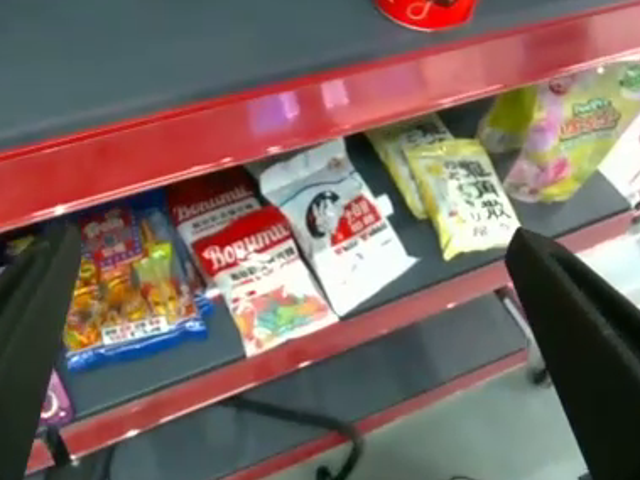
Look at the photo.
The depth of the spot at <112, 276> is 639 millimeters.
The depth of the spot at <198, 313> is 642 millimeters.
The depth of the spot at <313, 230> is 716 millimeters.
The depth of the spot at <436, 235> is 799 millimeters.
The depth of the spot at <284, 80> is 320 millimeters.
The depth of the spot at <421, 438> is 1157 millimeters.
